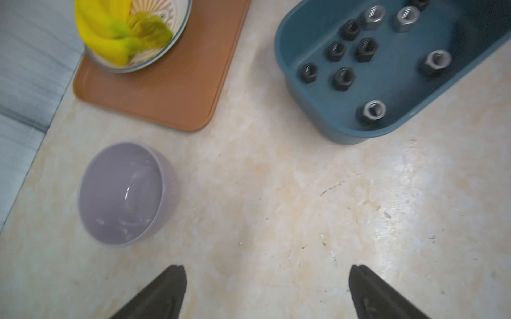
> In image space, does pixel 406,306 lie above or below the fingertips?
Below
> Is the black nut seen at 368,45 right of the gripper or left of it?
Right
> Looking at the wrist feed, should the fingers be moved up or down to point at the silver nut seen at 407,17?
Up
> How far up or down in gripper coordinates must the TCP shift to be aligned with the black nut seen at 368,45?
Up by 4.6 inches
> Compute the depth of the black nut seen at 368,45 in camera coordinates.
About 9.3 inches
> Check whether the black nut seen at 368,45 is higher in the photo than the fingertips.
Yes
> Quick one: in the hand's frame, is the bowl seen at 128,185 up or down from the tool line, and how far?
Down by 1.6 inches
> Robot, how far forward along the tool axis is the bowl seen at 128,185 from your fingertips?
About 5.7 inches
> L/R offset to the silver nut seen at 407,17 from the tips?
Right by 7.6 inches
